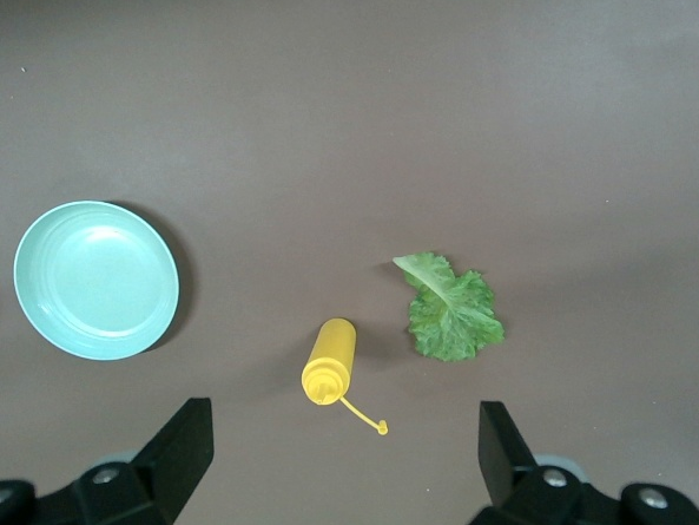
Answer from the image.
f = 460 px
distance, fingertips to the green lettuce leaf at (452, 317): 0.41 m.
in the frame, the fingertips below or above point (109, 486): Above.
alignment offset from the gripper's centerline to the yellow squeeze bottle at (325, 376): 0.04 m left, then 0.10 m down.
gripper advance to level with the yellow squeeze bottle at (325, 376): 0.27 m.
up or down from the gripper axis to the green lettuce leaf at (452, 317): Down.
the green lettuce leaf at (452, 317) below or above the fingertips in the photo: Above.
